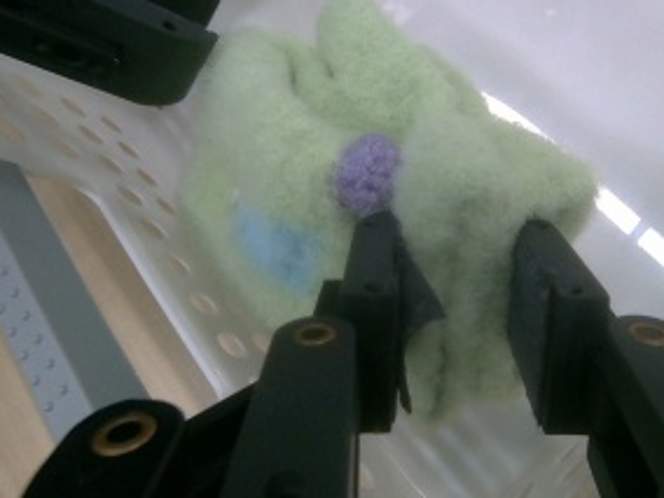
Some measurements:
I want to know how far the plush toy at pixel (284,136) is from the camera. ~9.5 cm.
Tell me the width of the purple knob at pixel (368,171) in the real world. ~1.0 cm.
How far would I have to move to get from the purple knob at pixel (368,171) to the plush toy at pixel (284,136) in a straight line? ~1.8 cm.
